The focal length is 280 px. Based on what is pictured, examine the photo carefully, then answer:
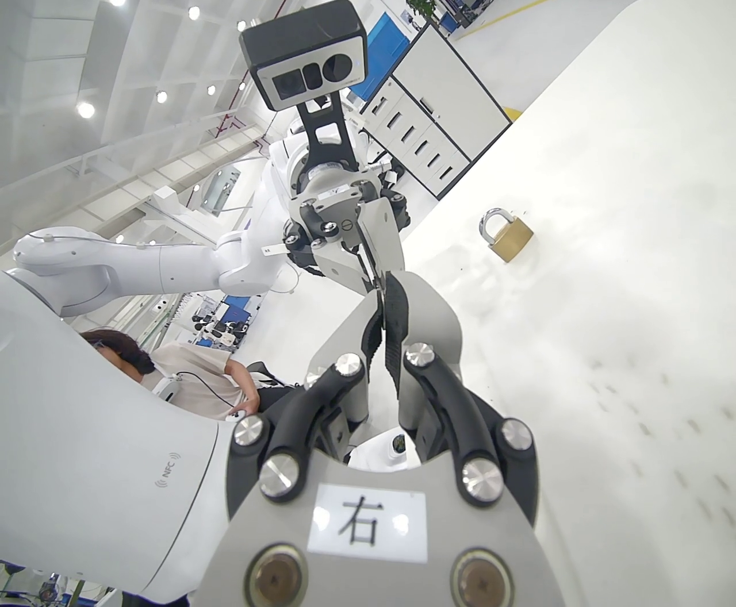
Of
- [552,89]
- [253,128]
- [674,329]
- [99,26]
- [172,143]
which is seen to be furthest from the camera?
[253,128]

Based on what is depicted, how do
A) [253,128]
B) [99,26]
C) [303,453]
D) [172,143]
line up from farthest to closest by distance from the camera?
[253,128] > [172,143] > [99,26] > [303,453]

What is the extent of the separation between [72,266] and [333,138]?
454 millimetres

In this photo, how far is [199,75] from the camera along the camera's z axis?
3978 mm

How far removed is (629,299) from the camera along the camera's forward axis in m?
0.19

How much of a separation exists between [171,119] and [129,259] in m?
5.18

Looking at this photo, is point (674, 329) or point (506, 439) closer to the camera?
point (506, 439)

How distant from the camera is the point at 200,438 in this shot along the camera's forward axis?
355 millimetres

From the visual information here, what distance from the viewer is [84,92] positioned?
8.541 feet

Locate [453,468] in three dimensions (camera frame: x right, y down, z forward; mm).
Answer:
(19, 40, 60)

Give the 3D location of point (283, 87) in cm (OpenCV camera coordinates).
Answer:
(-4.8, -11.4, 15.2)

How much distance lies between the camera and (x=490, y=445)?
0.207 ft

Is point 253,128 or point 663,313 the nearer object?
point 663,313

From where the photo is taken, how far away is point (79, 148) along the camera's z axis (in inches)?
116.32

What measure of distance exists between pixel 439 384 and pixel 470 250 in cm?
34.7

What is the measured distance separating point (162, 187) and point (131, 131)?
0.87 m

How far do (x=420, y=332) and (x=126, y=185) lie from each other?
215.88 inches

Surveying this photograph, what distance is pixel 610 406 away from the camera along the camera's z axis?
170mm

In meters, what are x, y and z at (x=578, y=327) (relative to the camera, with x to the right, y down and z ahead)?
(0.165, 0.030, 0.213)

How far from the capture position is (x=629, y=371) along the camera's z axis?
170 millimetres

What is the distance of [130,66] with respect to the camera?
289.7 cm

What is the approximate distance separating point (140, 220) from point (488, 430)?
553.1cm

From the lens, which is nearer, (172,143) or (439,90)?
(439,90)
